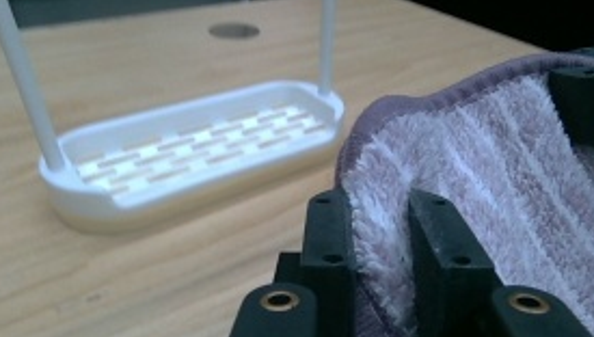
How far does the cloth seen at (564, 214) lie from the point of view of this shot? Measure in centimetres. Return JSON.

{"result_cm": 13.0}

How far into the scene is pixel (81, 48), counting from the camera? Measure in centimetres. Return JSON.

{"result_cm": 42.4}

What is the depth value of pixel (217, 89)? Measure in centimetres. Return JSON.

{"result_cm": 36.3}

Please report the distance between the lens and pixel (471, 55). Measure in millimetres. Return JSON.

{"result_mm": 454}

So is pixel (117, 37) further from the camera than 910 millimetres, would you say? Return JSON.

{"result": false}

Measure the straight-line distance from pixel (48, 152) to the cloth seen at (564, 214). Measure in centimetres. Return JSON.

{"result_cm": 20.7}

